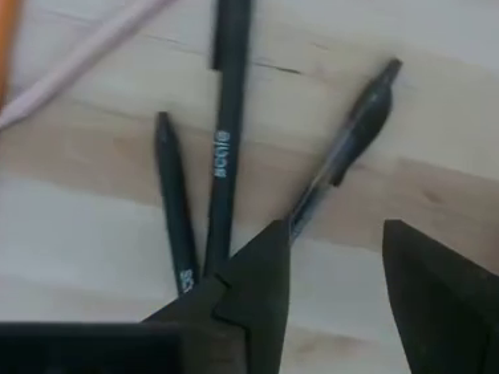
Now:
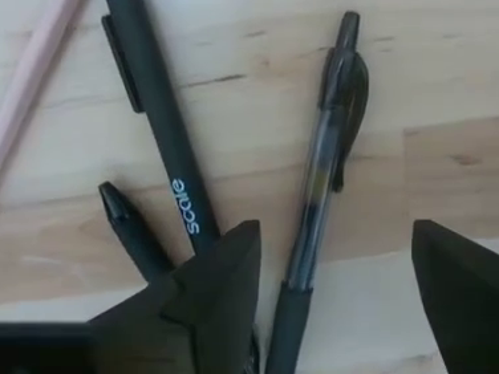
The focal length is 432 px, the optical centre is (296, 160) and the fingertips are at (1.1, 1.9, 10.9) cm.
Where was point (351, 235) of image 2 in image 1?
[334, 223]
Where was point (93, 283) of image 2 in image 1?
[114, 187]
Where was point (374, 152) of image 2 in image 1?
[372, 166]
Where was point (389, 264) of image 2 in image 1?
[358, 257]
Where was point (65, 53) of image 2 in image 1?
[175, 2]
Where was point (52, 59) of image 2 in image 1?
[165, 2]
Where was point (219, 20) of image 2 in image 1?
[300, 25]
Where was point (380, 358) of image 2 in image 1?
[325, 330]
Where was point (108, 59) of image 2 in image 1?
[205, 19]
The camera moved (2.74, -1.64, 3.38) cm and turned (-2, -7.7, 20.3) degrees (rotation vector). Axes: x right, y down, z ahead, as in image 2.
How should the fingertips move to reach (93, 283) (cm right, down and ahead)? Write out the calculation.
Match in image 1: (114, 187)
Lens distortion: small
Corrected for the turn = (114, 187) rotated by (2, 7.7, -20.3) degrees = (195, 220)
Shift in x = 195 - 93 = 102 px
Pixels from centre = 195 - 296 = -101 px
Depth = (focal length * move right - pixels from centre * move ahead) / shift = (432 * 2.74 - (-101) * 3.38) / 102 = (1183.68 - (-341.38)) / 102 = 1525.06 / 102 = 15.0 cm
Right of the camera = (x - centre x) * depth / focal length = (93 - 296) * 15.0 / 432 = -7.0 cm
Down from the camera = (y - centre y) * depth / focal length = (283 - 160) * 15.0 / 432 = 4.3 cm
Offset = (right, down, depth) - fingertips = (-7.0, 4.3, 15.0) - (1.1, 1.9, 10.9) = (-8.1, 2.4, 4.1) cm
Between the fingers? no
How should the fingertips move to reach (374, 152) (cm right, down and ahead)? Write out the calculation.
Match in image 1: (372, 166)
Lens distortion: small
Corrected for the turn = (372, 166) rotated by (2, 7.7, -20.3) degrees = (427, 113)
Shift in x = 427 - 374 = 53 px
Pixels from centre = 427 - 296 = 131 px
Depth = (focal length * move right - pixels from centre * move ahead) / shift = (432 * 2.74 - 131 * 3.38) / 53 = (1183.68 - 442.78) / 53 = 740.9 / 53 = 14.0 cm
Right of the camera = (x - centre x) * depth / focal length = (374 - 296) * 14.0 / 432 = 2.5 cm
Down from the camera = (y - centre y) * depth / focal length = (152 - 160) * 14.0 / 432 = -0.3 cm
Offset = (right, down, depth) - fingertips = (2.5, -0.3, 14.0) - (1.1, 1.9, 10.9) = (1.4, -2.2, 3.1) cm
Between the fingers? no
